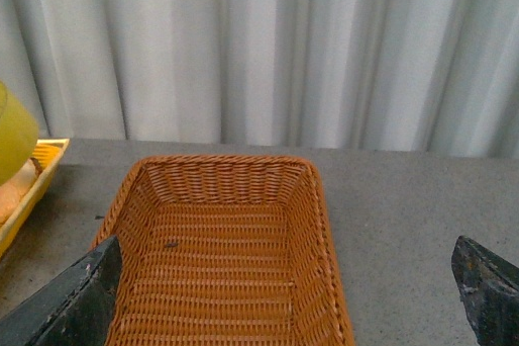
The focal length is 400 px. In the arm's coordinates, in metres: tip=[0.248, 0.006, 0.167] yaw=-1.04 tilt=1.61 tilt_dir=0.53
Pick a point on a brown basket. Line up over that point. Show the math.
Brown basket: at (226, 283)
Where the gripper would land: below the image
Gap right in the image ≈ -0.033 m
Gap up in the image ≈ 0.238 m
Image right, in the arm's axes = (cos(yaw), sin(yaw)) = (cos(-1.04), sin(-1.04)) = (0.506, -0.862)
Image up, in the arm's axes = (-sin(yaw), cos(yaw)) = (0.862, 0.506)
Move = gap right × image right + gap up × image up = -0.033 × (0.506, -0.862) + 0.238 × (0.862, 0.506) = (0.188, 0.149) m
New position = tip + move = (0.248, 0.006) + (0.188, 0.149) = (0.436, 0.155) m
Distance to move = √(0.188² + 0.149²) = 0.240 m
Lined up already (within 0.02 m)? 0.240 ≥ 0.02, so no
